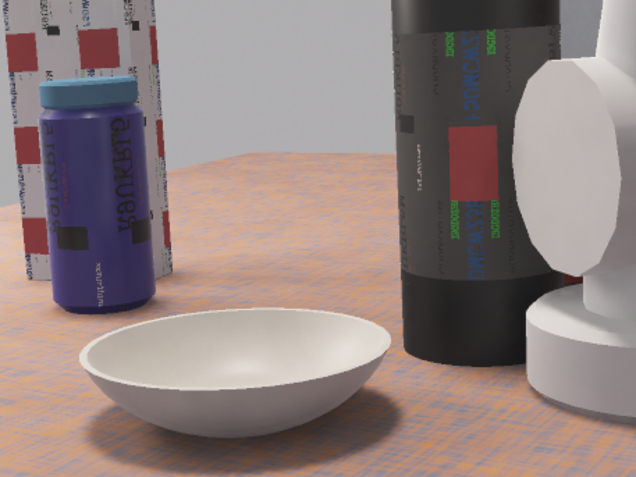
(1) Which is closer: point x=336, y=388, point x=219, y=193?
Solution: point x=336, y=388
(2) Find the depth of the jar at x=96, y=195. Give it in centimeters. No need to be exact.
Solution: 69
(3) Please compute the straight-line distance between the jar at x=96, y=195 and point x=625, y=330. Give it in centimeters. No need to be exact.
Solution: 32
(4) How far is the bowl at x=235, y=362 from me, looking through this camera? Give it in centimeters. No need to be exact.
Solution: 56
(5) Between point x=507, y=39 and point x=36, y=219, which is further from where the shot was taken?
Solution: point x=36, y=219
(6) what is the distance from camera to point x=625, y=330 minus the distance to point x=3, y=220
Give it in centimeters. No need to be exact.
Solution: -59
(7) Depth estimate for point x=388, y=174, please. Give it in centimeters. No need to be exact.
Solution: 126
